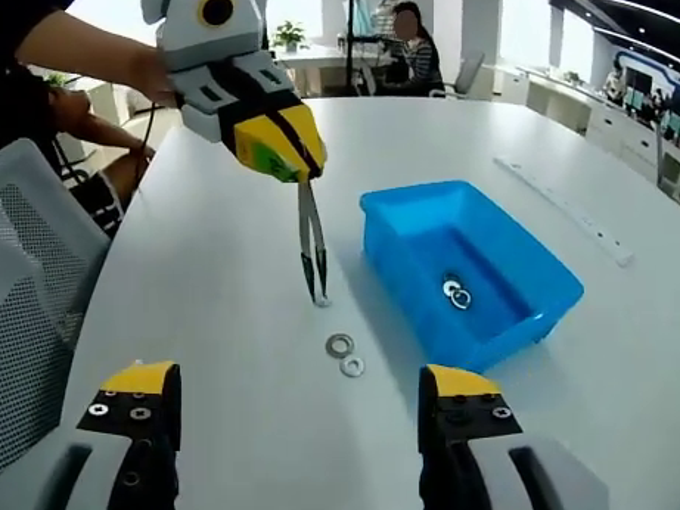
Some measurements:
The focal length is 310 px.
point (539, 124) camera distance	74.4 centimeters
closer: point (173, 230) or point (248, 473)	point (248, 473)
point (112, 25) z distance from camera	241.6 centimeters
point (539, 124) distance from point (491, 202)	75.4 centimeters
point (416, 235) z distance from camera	29.7 centimeters
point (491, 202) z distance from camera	26.0 centimeters
